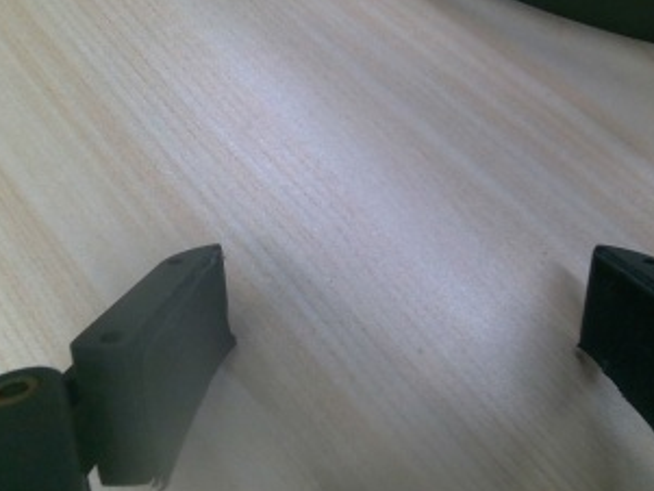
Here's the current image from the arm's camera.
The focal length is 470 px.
Could you tell me how far apart the spot at (127, 5) and the spot at (66, 164) really are? Answer in mm. Tell me briefly.
Answer: My estimate is 48 mm.
Is the spot at (474, 448) nearer the camera than the spot at (66, 164) is?
Answer: yes
How far would I have to move to get from the spot at (474, 448) to the spot at (344, 5) in a straight line? Answer in mm. Tell me briefly.
Answer: About 115 mm.
What's the depth of the spot at (263, 448) in this frame? Answer in mm. Tell me briefly.
Answer: The camera is 100 mm from the spot at (263, 448).
please estimate depth for the spot at (90, 294)
Answer in mm. Tell me briefly.
Answer: 111 mm or so.
